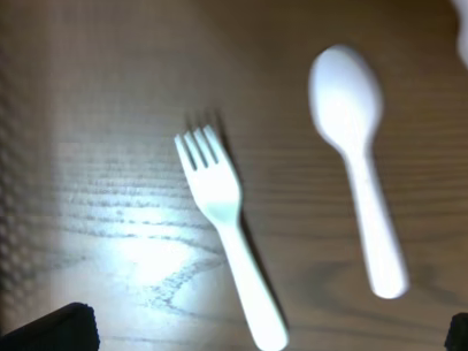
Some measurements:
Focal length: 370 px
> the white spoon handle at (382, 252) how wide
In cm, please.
2.0 cm.
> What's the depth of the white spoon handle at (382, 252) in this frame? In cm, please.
23.9 cm.
